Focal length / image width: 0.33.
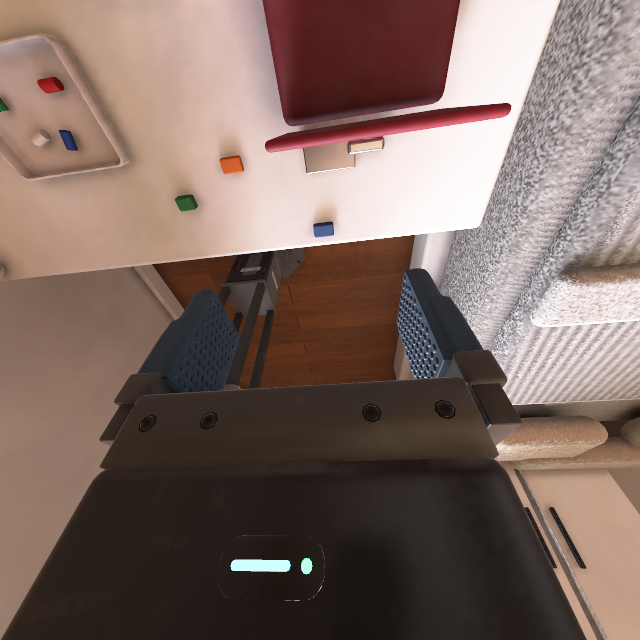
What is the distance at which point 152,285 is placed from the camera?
1.31 metres

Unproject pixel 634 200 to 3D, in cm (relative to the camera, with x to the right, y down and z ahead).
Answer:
(60.1, -22.8, 45.6)

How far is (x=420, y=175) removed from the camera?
355 millimetres

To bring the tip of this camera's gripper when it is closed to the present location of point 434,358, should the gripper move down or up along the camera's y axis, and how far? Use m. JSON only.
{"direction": "down", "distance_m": 0.020}

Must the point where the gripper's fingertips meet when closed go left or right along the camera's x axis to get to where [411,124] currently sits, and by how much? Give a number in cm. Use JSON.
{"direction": "right", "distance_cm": 7.1}

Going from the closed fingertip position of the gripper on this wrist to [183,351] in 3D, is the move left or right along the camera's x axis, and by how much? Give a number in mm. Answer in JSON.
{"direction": "left", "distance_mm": 50}

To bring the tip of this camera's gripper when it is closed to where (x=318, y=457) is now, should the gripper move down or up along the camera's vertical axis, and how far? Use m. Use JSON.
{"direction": "down", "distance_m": 0.038}

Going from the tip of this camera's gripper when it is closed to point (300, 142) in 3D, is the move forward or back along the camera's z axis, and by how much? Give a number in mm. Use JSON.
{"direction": "forward", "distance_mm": 50}

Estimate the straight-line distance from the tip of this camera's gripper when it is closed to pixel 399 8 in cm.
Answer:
29.8

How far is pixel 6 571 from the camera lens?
714 mm

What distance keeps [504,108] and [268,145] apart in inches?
6.69

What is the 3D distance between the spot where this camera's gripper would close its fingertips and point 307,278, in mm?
1322

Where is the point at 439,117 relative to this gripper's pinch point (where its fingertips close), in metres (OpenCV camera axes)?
(0.090, -0.138, 0.040)

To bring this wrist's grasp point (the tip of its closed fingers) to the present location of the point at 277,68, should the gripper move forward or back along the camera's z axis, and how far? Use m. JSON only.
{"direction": "forward", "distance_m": 0.114}

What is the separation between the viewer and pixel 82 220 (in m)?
0.41

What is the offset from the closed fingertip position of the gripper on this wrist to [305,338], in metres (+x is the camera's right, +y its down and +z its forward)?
(-0.106, 0.148, 1.689)

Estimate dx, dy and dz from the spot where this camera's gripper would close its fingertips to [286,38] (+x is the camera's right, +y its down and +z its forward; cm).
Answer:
(-2.7, -26.4, 9.8)

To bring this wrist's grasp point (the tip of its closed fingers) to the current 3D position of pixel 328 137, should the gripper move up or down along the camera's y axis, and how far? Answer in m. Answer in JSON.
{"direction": "up", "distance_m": 0.130}
